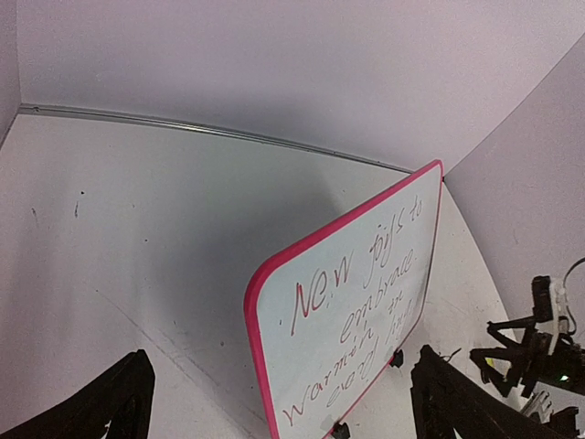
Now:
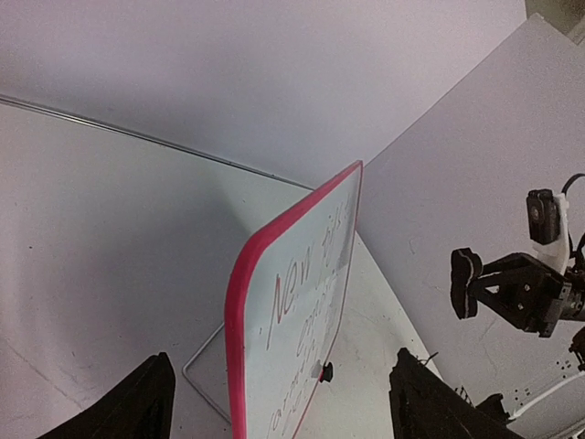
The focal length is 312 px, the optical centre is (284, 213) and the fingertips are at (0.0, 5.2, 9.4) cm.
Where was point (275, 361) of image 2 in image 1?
[306, 345]
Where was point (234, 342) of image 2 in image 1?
[250, 330]
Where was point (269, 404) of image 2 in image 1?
[301, 378]
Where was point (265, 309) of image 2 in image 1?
[284, 308]
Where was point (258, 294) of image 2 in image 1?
[273, 299]
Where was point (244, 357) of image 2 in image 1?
[261, 340]
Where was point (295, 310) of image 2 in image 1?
[330, 306]
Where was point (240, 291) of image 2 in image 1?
[251, 298]
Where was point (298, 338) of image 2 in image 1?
[341, 328]
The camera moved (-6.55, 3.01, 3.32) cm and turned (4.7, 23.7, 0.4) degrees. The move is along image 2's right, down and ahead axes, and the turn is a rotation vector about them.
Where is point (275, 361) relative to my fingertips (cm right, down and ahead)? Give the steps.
Same point in image 1: (306, 345)
Lens distortion: large, but it has little effect on this depth
Without the rotation = (306, 345) rotated by (-4.7, -23.7, -0.4) degrees = (172, 386)
Shift in x = 172 - 275 = -103 px
Pixels from centre = 172 - 284 = -112 px
Depth = (focal length * move right - pixels from centre * move ahead) / shift = (312 * (-6.55) - (-112) * 3.32) / (-103) = (-2043.6 - (-371.84)) / (-103) = -1671.76 / (-103) = 16.2 cm
Right of the camera ~ -0.5 cm
Down from the camera ~ 8.3 cm
From the fingertips = (right, down, depth) - fingertips = (-0.5, 8.3, 16.2) - (0.0, 5.2, 9.4) = (-0.5, 3.1, 6.8) cm
Would closing now pinch that exact spot? no
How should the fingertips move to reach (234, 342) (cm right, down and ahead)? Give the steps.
Same point in image 1: (250, 330)
Lens distortion: small
Without the rotation = (250, 330) rotated by (-4.7, -23.7, -0.4) degrees = (101, 382)
Shift in x = 101 - 234 = -133 px
Pixels from centre = 101 - 284 = -183 px
Depth = (focal length * move right - pixels from centre * move ahead) / shift = (312 * (-6.55) - (-183) * 3.32) / (-133) = (-2043.6 - (-607.56)) / (-133) = -1436.04 / (-133) = 10.8 cm
Right of the camera ~ -1.9 cm
Down from the camera ~ 4.8 cm
From the fingertips = (right, down, depth) - fingertips = (-1.9, 4.8, 10.8) - (0.0, 5.2, 9.4) = (-1.9, -0.4, 1.4) cm
Would closing now pinch that exact spot? maybe
